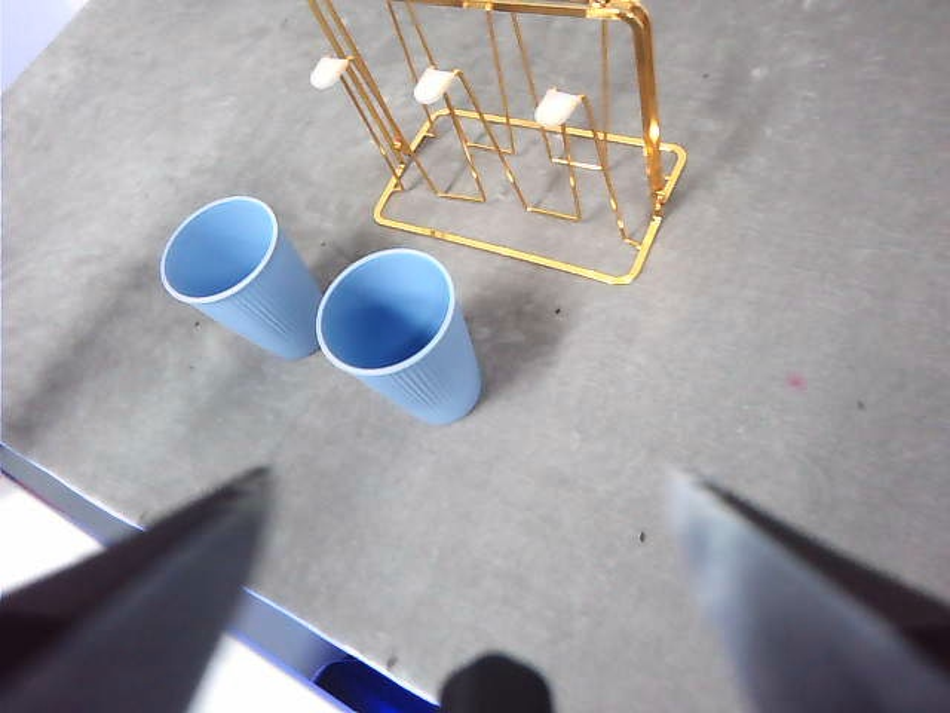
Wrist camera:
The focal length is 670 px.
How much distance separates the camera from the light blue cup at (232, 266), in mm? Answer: 490mm
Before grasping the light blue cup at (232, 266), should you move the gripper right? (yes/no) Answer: no
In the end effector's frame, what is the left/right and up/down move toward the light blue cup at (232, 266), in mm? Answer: 186mm to the left, 46mm down
